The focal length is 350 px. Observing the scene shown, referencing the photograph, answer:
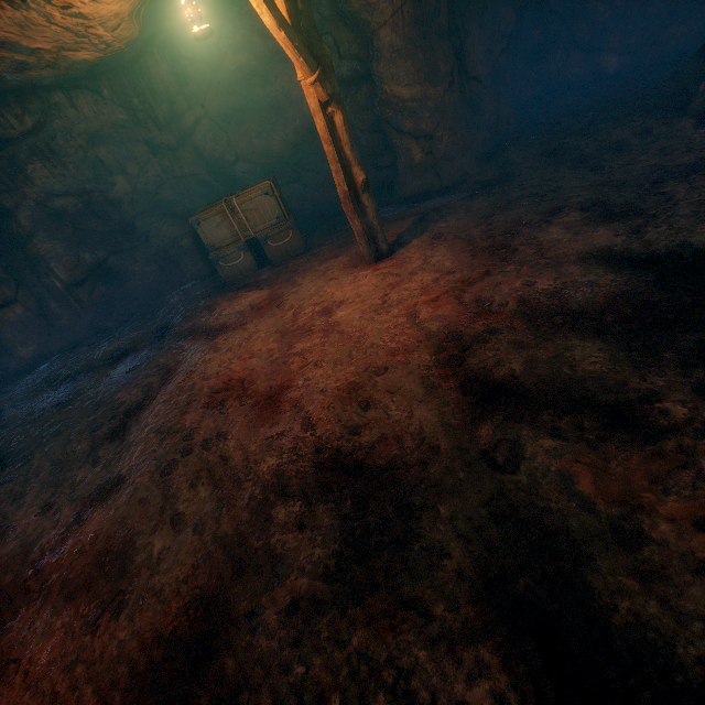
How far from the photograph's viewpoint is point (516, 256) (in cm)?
477

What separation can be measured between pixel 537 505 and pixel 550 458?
1.10ft

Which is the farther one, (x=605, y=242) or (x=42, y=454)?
(x=42, y=454)

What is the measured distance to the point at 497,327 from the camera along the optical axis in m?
3.74

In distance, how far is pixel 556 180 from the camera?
6523 mm

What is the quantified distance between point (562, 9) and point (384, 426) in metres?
16.4

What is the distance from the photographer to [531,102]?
42.7 ft

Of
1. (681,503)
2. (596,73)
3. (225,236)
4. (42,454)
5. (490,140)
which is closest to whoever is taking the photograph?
(681,503)

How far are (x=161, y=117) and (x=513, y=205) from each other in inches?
375

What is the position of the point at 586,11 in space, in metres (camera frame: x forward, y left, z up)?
(11.59, -7.70, 11.21)

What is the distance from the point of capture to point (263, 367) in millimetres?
4711

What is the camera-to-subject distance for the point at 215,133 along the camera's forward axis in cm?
1049

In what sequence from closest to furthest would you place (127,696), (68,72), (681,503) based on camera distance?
(681,503), (127,696), (68,72)

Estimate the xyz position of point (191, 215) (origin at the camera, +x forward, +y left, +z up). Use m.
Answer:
(11.37, 5.20, 4.42)

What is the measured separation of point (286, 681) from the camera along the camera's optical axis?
190 centimetres

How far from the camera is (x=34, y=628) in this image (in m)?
2.71

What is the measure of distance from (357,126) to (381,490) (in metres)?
10.5

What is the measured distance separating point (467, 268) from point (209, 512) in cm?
428

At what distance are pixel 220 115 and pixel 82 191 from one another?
447cm

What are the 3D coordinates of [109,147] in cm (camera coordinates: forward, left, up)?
(984, 678, 574)

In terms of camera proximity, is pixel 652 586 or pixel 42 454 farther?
pixel 42 454

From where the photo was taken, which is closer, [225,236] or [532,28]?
[225,236]

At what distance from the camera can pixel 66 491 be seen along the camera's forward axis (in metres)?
4.09
